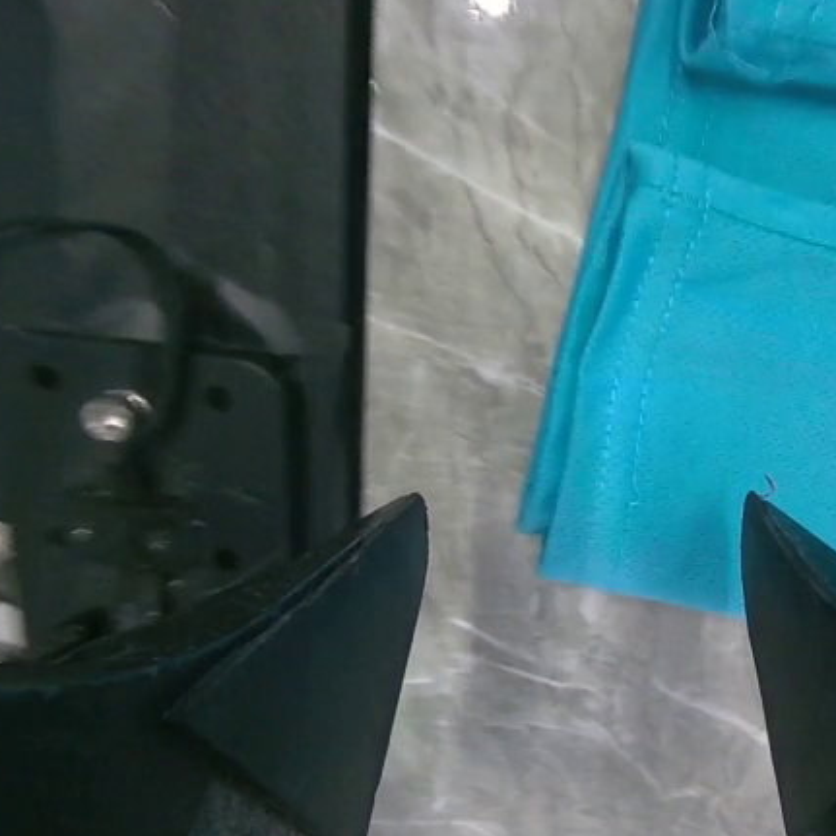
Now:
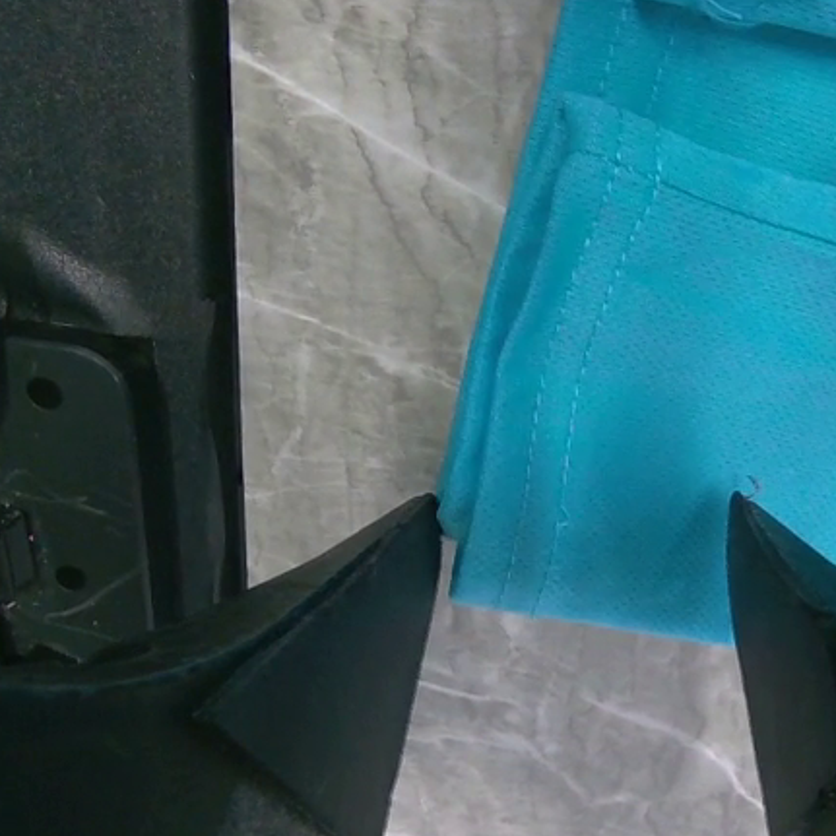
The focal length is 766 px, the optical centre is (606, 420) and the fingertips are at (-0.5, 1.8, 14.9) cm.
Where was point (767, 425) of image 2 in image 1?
[811, 421]
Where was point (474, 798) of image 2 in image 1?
[556, 787]
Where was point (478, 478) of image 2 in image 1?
[562, 465]
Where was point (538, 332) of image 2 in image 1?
[612, 338]
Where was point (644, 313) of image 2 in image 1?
[700, 320]
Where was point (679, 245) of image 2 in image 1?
[728, 260]
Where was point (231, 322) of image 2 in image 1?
[362, 342]
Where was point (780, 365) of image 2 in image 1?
[820, 365]
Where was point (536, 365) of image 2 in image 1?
[610, 366]
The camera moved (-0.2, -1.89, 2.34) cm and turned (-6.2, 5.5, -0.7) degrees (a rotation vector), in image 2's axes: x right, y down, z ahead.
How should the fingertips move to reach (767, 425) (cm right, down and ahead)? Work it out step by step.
Same point in image 1: (811, 421)
Lens distortion: small
With the camera's turn undone = (811, 421) rotated by (6.2, -5.5, 0.7) degrees = (735, 341)
Shift in y = 341 - 425 = -84 px
Pixels from centre = 341 - 420 = -79 px
Depth = (focal length · move down - pixels from centre · move ahead) / shift = (766 · (-1.89) - (-79) · 2.34) / (-84) = (-1447.74 - (-184.86)) / (-84) = -1262.88 / (-84) = 15.0 cm
Right of the camera = (x - centre x) · depth / focal length = (767 - 606) · 15.0 / 766 = 3.2 cm
Down from the camera = (y - centre y) · depth / focal length = (425 - 420) · 15.0 / 766 = 0.1 cm
Offset = (right, down, depth) - fingertips = (3.2, 0.1, 15.0) - (-0.5, 1.8, 14.9) = (3.7, -1.7, 0.1) cm
Between the fingers? maybe
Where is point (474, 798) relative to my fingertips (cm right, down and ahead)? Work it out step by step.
Same point in image 1: (556, 787)
Lens distortion: small
With the camera's turn undone = (556, 787) rotated by (6.2, -5.5, 0.7) degrees = (481, 692)
Shift in y = 692 - 798 = -106 px
Pixels from centre = 692 - 420 = 272 px
Depth = (focal length · move down - pixels from centre · move ahead) / shift = (766 · (-1.89) - 272 · 2.34) / (-106) = (-1447.74 - 636.48) / (-106) = -2084.22 / (-106) = 19.7 cm
Right of the camera = (x - centre x) · depth / focal length = (474 - 606) · 19.7 / 766 = -3.4 cm
Down from the camera = (y - centre y) · depth / focal length = (798 - 420) · 19.7 / 766 = 9.7 cm
Offset = (right, down, depth) - fingertips = (-3.4, 9.7, 19.7) - (-0.5, 1.8, 14.9) = (-2.9, 7.9, 4.8) cm
Between the fingers? no
